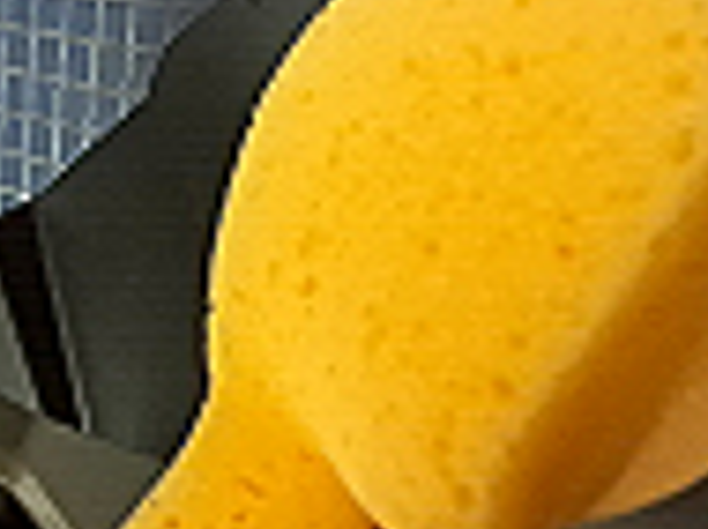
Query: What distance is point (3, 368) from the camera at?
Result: 45.9 cm
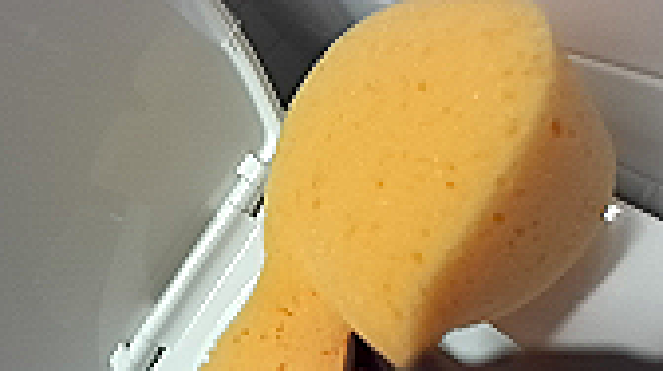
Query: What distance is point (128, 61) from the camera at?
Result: 22.6 cm
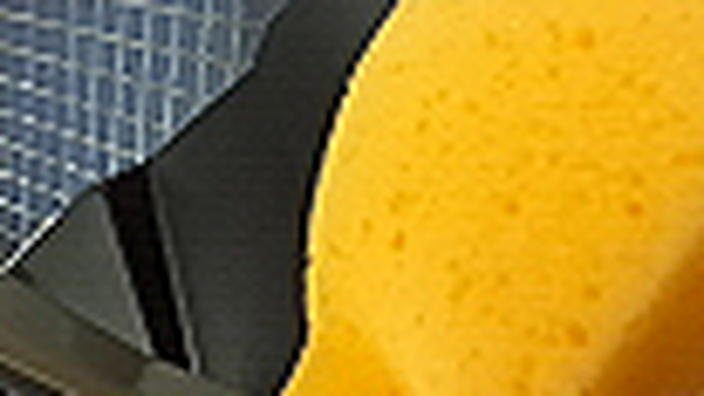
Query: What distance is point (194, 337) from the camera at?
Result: 47.5 cm
